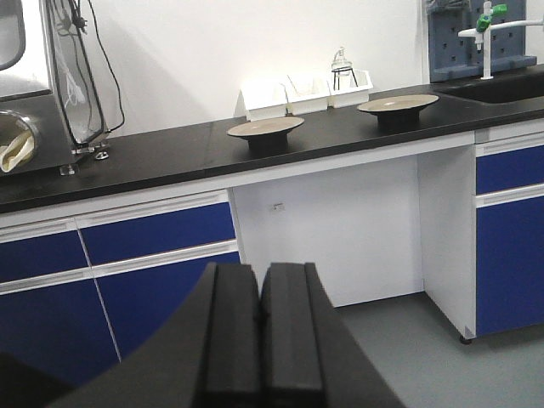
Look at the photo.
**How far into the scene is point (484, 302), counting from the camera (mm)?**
1254mm or so.

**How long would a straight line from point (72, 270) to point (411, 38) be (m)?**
Approximately 1.494m.

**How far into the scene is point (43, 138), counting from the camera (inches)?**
About 45.3in from the camera.

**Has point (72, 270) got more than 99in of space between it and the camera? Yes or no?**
no

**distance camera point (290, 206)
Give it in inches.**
The camera is 58.9in from point (290, 206).

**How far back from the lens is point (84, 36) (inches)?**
The camera is 63.1in from point (84, 36).

